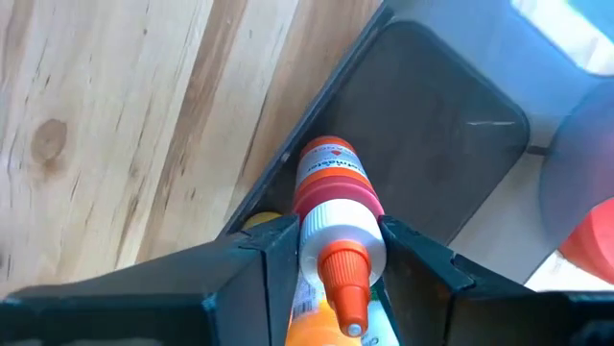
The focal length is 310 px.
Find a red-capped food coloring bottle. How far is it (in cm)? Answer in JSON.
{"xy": [338, 207], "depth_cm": 9.8}
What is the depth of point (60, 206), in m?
0.187
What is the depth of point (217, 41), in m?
0.176
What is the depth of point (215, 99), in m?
0.182
